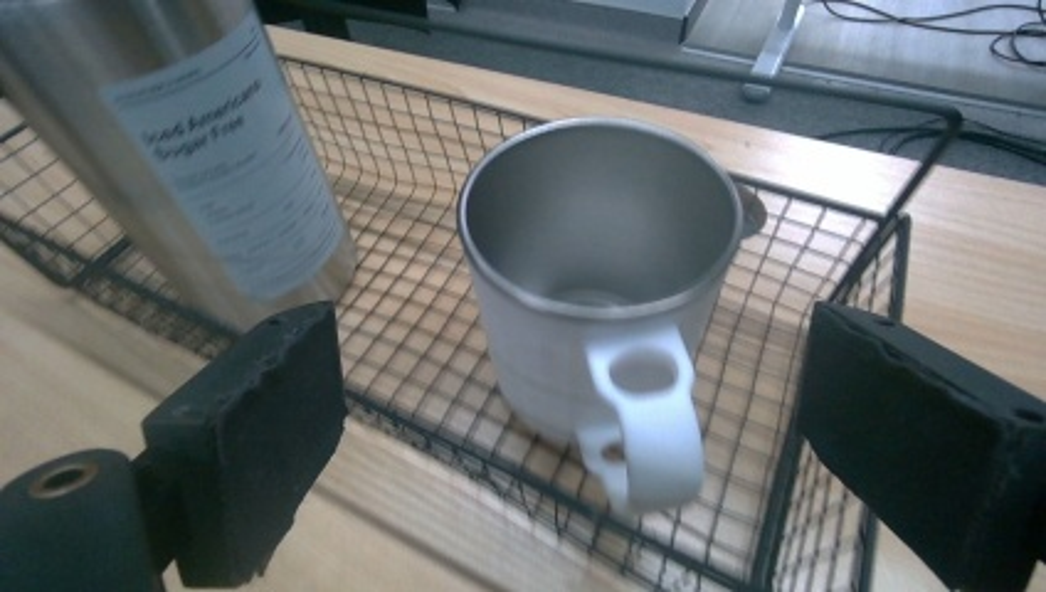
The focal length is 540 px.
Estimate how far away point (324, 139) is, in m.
0.366
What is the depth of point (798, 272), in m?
0.273
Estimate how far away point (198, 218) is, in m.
0.201
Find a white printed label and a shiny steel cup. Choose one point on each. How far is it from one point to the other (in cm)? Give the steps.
White printed label: at (205, 112), depth ~ 17.9 cm
Shiny steel cup: at (600, 215), depth ~ 22.4 cm
Offset in the image plane ~ 14.2 cm
Depth offset = 22.4 - 17.9 = 4.5 cm
Distance = sqrt(offset in the image plane**2 + depth offset**2) = sqrt(14.2**2 + 4.5**2) = 14.9 cm
